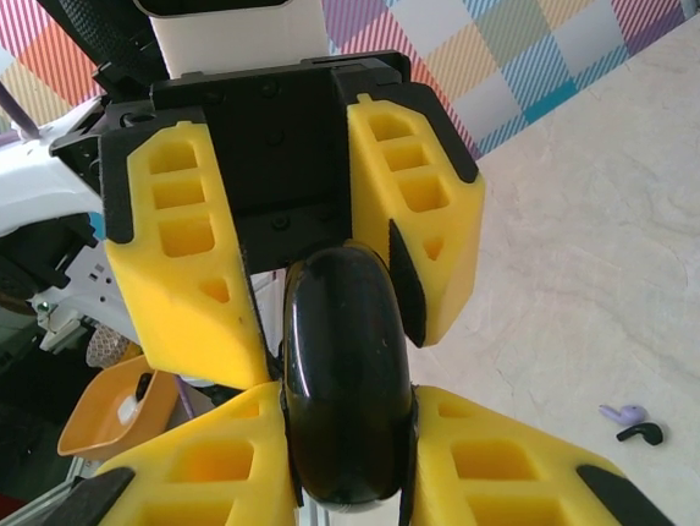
how far ahead along the gripper direction is the black earbud
In cm, please.
=> Roughly 19.7 centimetres.
vertical distance from gripper axis to the black earbud (tool frame) (cm)?
=> Down 22.8 centimetres.
Where does the black earbud sit, left or right, with respect to the gripper?
=> Right.
